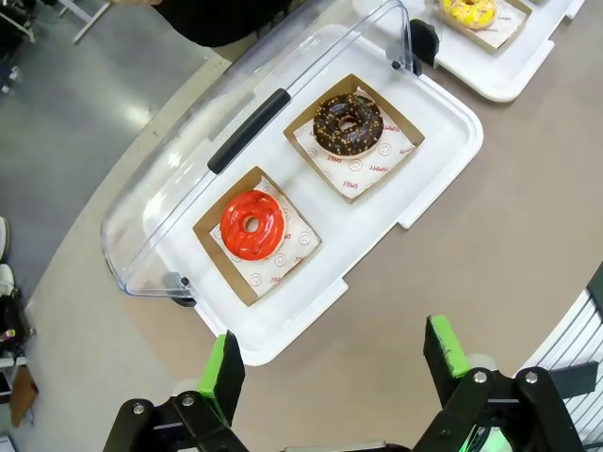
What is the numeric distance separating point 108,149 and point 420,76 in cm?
189.3

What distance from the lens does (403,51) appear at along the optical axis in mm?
381

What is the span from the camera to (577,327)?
1.474ft

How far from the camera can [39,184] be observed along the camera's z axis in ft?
6.416

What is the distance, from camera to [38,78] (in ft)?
7.297

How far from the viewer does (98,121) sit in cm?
184.0

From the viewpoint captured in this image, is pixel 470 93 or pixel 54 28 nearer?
pixel 470 93

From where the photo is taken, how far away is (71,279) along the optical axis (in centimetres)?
169.9

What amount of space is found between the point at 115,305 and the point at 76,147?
1.107 meters

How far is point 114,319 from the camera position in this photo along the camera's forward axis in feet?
5.117

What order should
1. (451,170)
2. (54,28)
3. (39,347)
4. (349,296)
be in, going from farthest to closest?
1. (54,28)
2. (39,347)
3. (349,296)
4. (451,170)

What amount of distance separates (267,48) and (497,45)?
1.173 feet

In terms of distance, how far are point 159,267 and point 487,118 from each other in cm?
52.4

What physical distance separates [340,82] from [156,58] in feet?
6.033

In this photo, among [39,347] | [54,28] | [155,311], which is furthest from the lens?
[54,28]

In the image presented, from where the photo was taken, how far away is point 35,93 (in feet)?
7.182

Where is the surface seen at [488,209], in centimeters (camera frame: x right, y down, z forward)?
(24.5, -2.7, 39.8)

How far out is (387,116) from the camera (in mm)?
435

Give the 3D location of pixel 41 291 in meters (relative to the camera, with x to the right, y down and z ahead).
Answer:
(-1.710, 0.404, 1.779)

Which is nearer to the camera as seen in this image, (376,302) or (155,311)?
(376,302)

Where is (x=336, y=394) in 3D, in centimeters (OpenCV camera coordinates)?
(4.9, 21.8, 41.9)

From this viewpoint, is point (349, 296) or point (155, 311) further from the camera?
point (155, 311)

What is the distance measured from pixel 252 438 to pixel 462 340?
32.7cm
